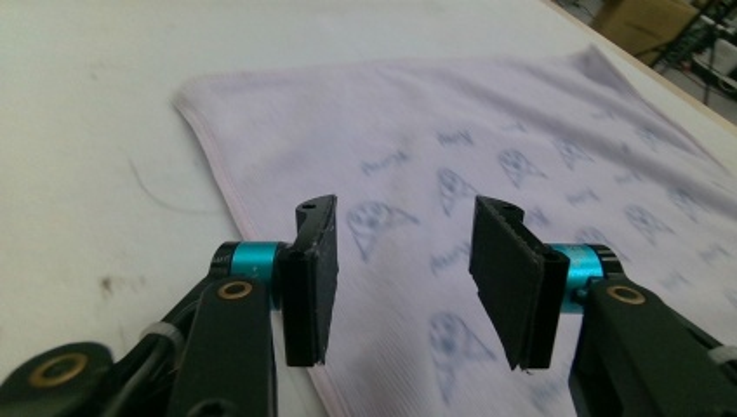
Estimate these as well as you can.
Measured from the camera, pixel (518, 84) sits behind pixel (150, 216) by 15.7 centimetres.
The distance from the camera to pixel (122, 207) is 13.7 centimetres.
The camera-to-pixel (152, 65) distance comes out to 19.2 centimetres.
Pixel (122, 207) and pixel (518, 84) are 27.9 centimetres apart.
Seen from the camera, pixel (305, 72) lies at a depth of 22.5 centimetres.
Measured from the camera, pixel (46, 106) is 15.7 centimetres away.
